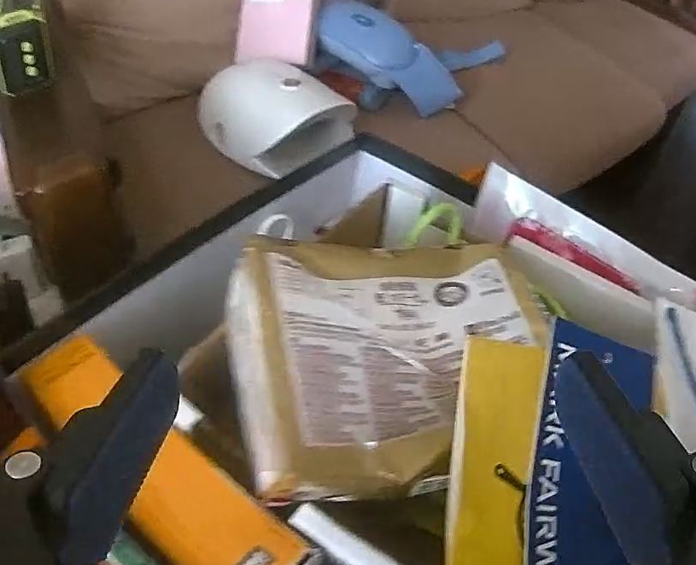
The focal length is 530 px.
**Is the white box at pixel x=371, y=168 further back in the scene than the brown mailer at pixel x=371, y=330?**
yep

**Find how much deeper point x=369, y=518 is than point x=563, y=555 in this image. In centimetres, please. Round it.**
3 centimeters

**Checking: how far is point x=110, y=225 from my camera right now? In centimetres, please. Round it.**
43 centimeters

